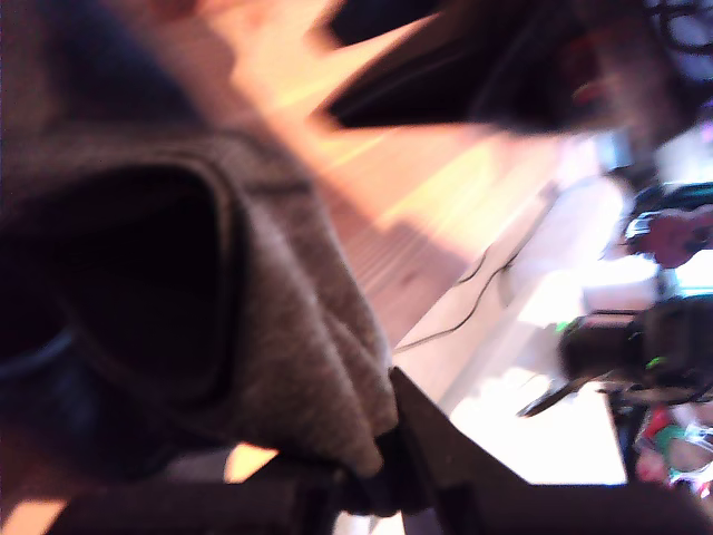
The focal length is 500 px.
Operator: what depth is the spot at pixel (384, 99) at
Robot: 0.161 m
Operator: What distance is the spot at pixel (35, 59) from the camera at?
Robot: 0.202 m
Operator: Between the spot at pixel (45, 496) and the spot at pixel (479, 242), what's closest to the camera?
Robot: the spot at pixel (45, 496)
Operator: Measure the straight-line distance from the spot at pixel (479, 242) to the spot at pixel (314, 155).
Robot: 0.195 m
